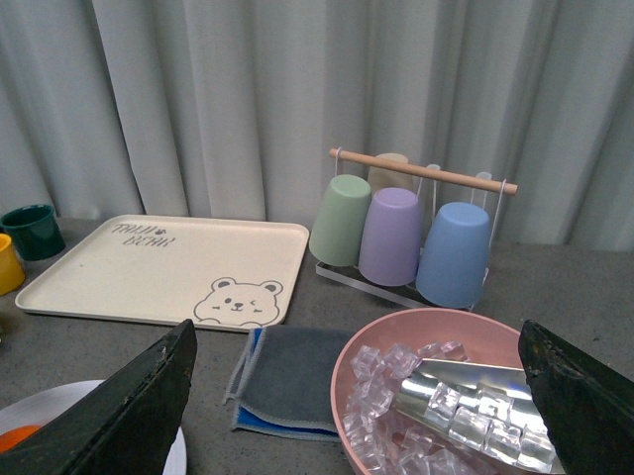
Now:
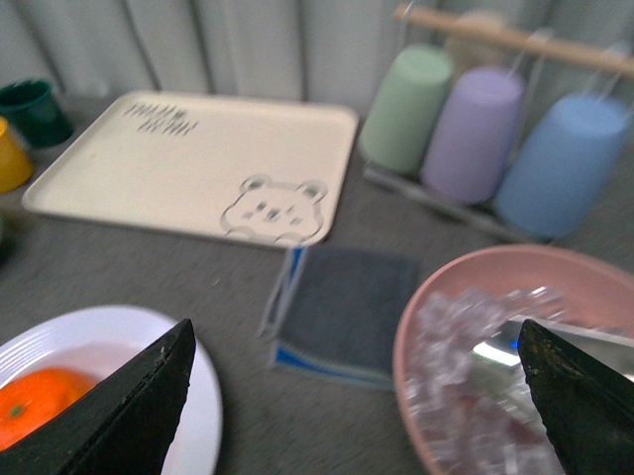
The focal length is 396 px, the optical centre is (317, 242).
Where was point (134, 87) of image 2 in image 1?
[122, 212]
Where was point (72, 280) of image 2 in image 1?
[54, 367]
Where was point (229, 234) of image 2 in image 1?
[200, 322]
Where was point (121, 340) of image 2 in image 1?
hidden
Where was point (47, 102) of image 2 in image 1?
[48, 222]
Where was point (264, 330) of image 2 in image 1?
[227, 398]
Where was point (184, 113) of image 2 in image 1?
[163, 231]
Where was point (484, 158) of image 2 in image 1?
[400, 250]
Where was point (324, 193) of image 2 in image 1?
[281, 288]
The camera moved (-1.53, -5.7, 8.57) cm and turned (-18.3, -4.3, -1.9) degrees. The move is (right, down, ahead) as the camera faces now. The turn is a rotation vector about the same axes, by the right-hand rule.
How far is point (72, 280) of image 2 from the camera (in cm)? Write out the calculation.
Match in image 1: (54, 367)
Lens distortion: small
With the camera's turn undone = (54, 367) rotated by (18.3, 4.3, 1.9) degrees = (103, 227)
Disparity in y = 227 - 280 = -53 px
Pixels from centre = 227 - 242 = -15 px
Depth = (focal length * move down - pixels from centre * move ahead) / disparity = (396 * (-5.7) - (-15) * 8.57) / (-53) = (-2257.2 - (-128.55)) / (-53) = -2128.65 / (-53) = 40.2 cm
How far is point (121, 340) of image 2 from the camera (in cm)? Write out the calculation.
Match in image 1: hidden, so can't triangulate
Estimated depth: about 33.2 cm
